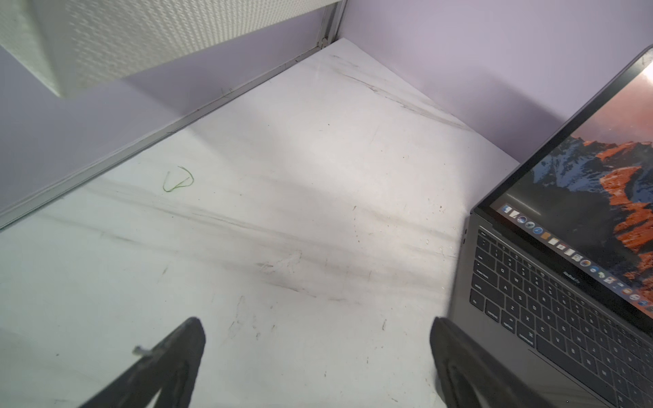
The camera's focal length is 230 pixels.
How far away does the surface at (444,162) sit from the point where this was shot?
35.8 cm

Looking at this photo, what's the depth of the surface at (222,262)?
20.4 cm

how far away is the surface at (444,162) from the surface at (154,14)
37.2 cm

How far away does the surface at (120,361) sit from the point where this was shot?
15.7 cm

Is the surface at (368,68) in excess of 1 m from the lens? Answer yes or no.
no

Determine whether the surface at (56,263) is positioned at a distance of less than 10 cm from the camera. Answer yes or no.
no

